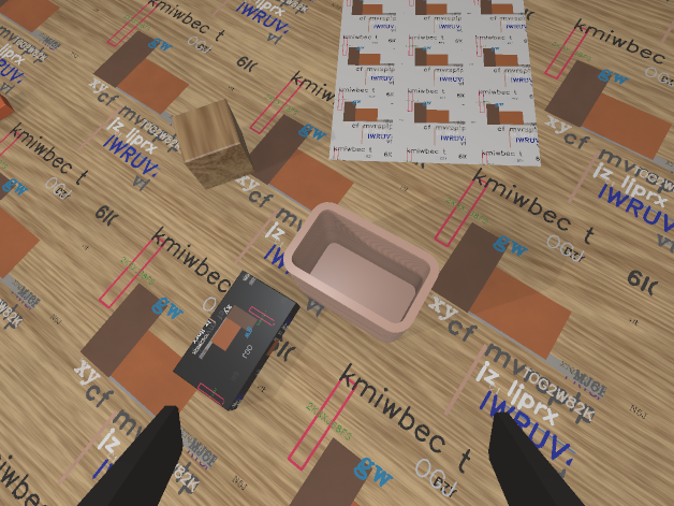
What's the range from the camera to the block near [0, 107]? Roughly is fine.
42 cm.
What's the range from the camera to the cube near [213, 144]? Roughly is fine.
34 cm.
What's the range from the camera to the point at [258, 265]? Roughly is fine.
36 cm.
